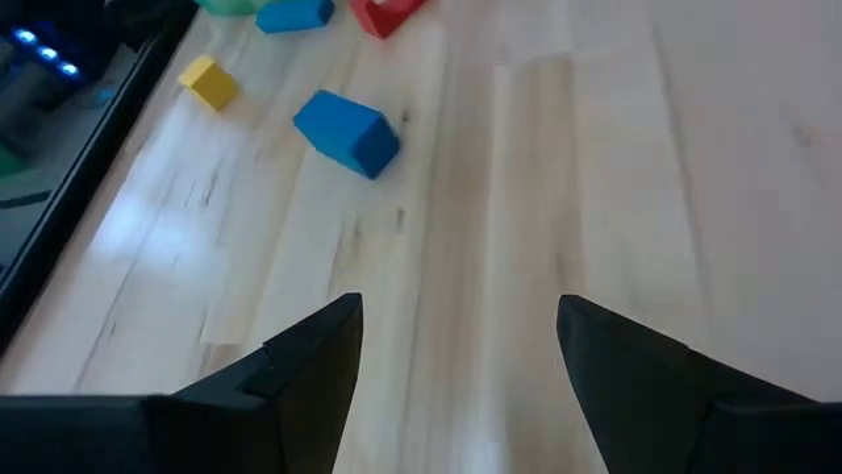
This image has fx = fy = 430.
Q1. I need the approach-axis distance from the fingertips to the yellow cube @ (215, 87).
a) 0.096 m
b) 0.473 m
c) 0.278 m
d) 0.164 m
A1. c)

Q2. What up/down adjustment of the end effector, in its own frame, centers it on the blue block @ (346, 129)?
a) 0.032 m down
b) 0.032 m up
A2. b)

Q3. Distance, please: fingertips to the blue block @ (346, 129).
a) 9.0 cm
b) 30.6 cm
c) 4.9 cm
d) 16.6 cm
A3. d)

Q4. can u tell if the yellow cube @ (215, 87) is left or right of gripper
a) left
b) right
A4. a)

